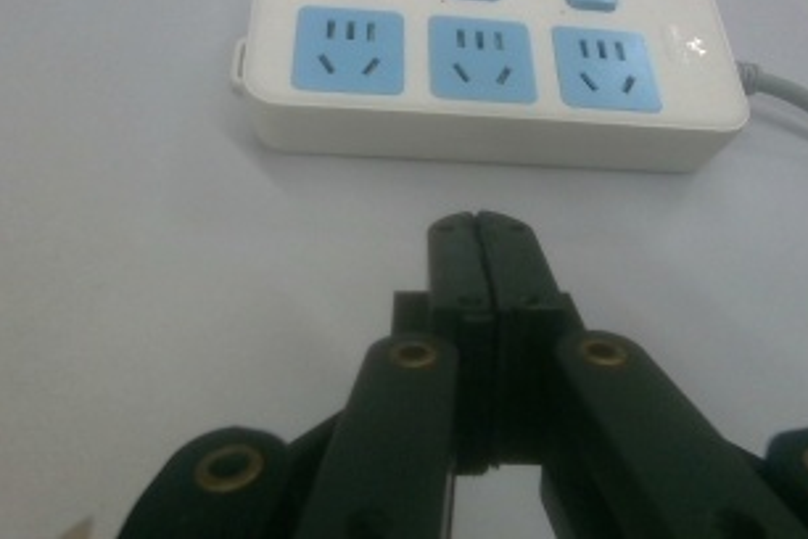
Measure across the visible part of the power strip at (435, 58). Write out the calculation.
True size ≈ 16.9 cm
Edge pixels: (241, 41), (741, 85)
Size in the image = √((741 − 241)² + (85 − 41)²) = 502 px
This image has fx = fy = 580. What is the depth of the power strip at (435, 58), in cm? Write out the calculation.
Depth = focal length × true size ÷ size in the image = 580 × 16.9 ÷ 502 = 19.5 cm
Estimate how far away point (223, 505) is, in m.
0.052
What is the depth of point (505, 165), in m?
0.206
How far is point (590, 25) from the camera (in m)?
0.200
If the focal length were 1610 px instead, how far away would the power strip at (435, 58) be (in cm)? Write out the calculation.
Depth = focal length × true size ÷ size in the image = 1610 × 16.9 ÷ 502 = 54.2 cm
